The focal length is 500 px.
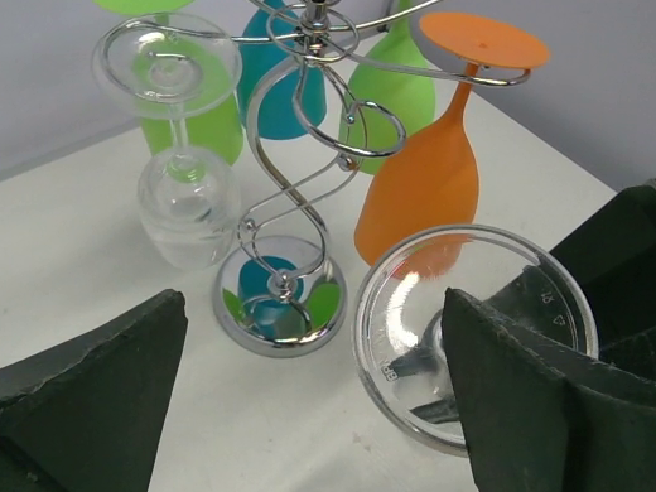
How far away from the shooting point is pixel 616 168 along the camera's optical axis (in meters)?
0.766

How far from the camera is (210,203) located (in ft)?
1.084

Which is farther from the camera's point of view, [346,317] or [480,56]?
[346,317]

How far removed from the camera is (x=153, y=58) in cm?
23.9

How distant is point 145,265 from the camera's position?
551 mm

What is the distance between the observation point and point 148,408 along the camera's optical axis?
0.116m

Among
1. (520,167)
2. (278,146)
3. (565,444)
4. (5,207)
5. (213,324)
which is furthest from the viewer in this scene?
(520,167)

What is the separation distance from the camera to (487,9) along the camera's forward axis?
80.0cm

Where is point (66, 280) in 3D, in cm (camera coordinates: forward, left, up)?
(52.6, 28.4, -3.8)

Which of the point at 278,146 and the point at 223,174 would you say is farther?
the point at 278,146

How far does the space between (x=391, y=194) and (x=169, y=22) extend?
168mm

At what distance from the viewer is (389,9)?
0.934m

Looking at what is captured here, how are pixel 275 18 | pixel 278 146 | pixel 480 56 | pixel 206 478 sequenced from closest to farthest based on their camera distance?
1. pixel 480 56
2. pixel 275 18
3. pixel 206 478
4. pixel 278 146

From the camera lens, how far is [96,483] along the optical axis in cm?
8.9

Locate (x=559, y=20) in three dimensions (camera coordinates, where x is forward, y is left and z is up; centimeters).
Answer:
(72.5, -34.0, 33.1)

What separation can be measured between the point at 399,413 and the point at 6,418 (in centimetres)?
16.1

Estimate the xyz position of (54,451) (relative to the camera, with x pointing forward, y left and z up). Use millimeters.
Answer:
(75, 42, -32)

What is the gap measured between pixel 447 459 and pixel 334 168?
386 millimetres

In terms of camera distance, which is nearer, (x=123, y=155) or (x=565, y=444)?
(x=565, y=444)

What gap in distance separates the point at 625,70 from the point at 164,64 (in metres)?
0.686

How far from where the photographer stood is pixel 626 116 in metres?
0.719

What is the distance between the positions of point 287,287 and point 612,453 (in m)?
0.474

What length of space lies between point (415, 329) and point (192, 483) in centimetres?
31.5
